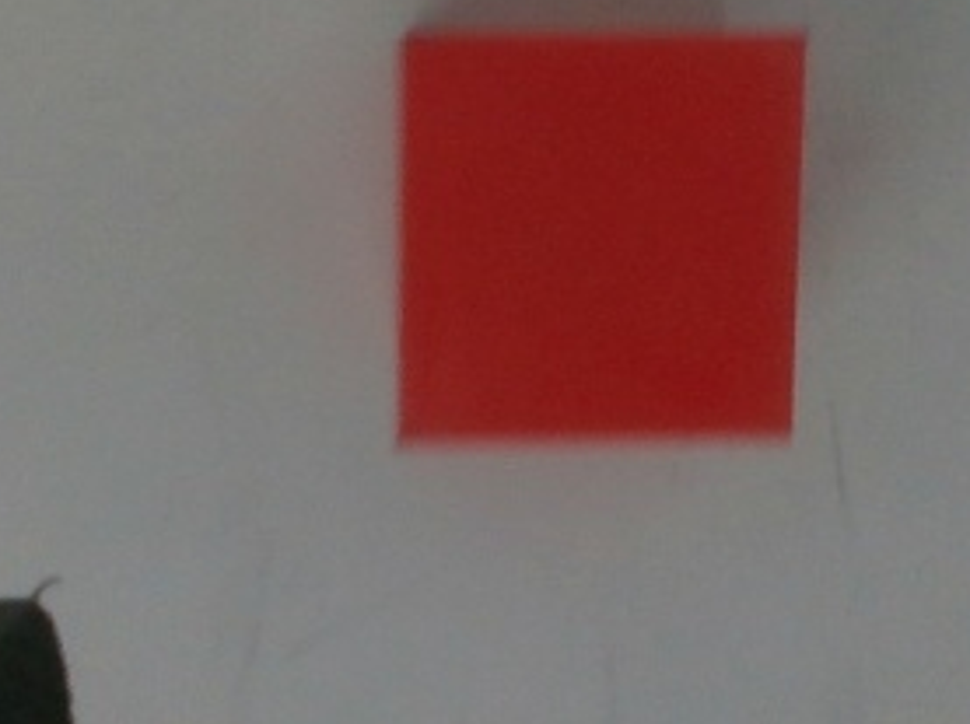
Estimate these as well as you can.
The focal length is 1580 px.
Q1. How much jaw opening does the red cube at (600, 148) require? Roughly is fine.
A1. about 2 inches

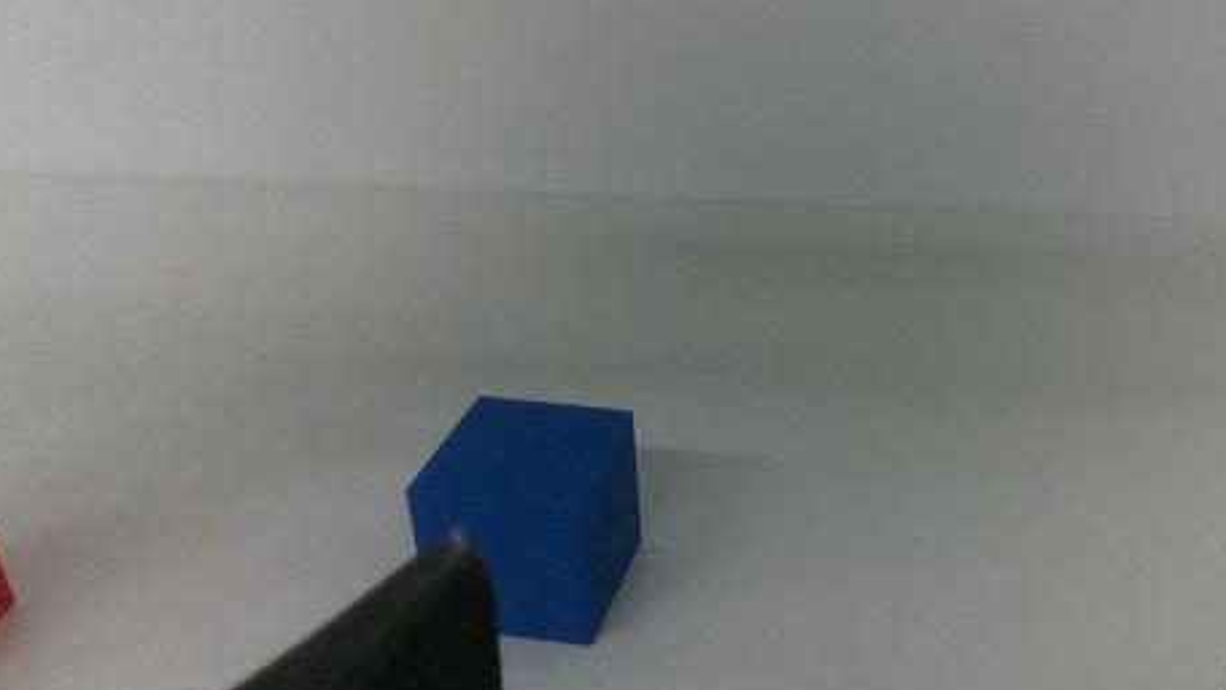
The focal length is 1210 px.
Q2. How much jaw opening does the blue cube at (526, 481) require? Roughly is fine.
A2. about 3 inches

